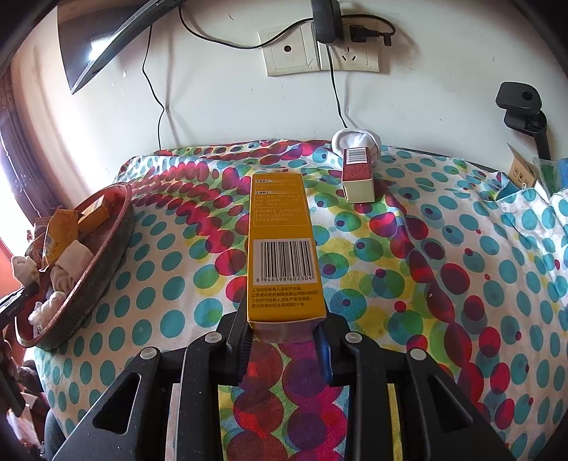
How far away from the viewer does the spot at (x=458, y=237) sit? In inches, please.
About 6.1in from the camera.
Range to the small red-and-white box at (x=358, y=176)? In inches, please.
Close to 7.4in.
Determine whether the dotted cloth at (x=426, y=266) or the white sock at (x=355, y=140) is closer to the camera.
The dotted cloth is closer.
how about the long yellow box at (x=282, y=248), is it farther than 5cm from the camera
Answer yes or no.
Yes
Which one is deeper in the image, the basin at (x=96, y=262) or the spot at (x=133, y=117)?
Farther: the spot at (x=133, y=117)
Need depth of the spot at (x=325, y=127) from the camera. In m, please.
The camera is 0.317m from the spot at (x=325, y=127).
